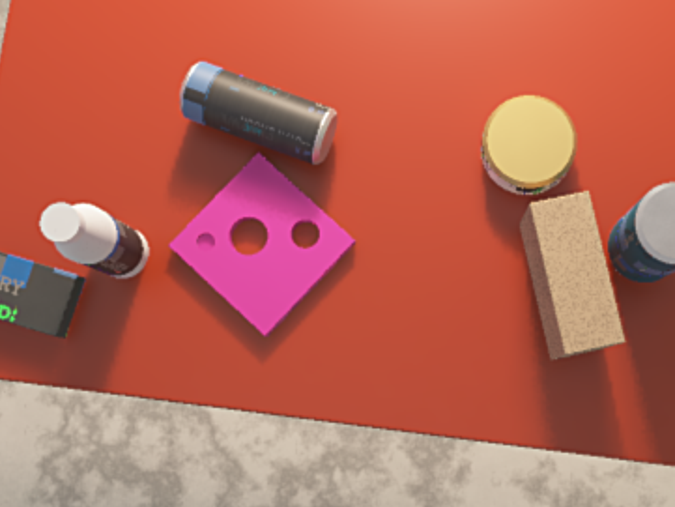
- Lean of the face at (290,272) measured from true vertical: 90 degrees
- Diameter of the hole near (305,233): 27 millimetres
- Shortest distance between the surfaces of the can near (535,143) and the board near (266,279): 137 millimetres
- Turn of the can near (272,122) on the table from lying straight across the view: 21 degrees
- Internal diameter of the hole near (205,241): 17 millimetres
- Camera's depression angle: 79 degrees
